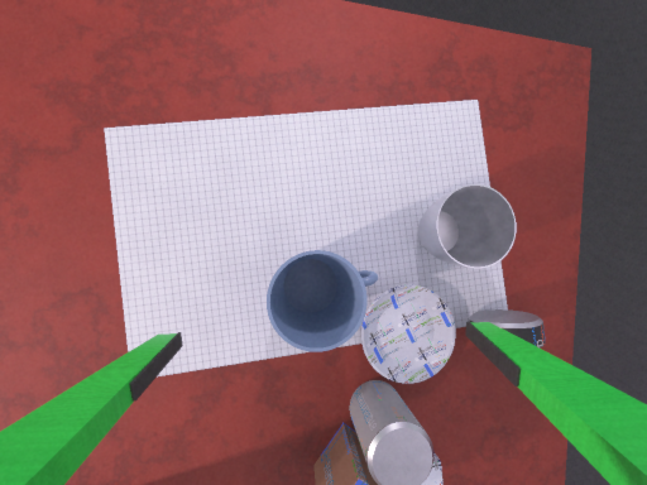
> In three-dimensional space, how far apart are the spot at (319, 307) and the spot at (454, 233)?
230 mm
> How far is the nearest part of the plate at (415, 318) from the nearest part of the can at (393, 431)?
9 mm
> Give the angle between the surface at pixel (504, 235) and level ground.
87 deg
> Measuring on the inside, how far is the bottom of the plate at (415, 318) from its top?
13 mm
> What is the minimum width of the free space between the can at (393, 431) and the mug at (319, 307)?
110 mm
